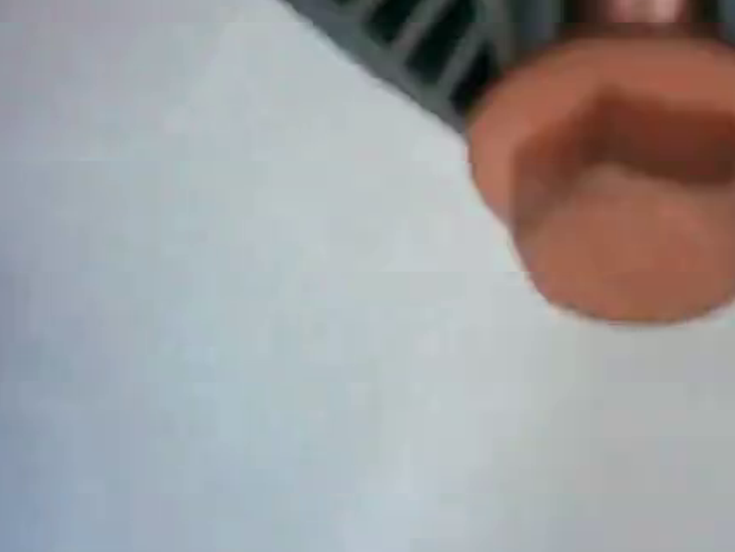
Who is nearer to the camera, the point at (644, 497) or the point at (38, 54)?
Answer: The point at (38, 54) is the nearer one.
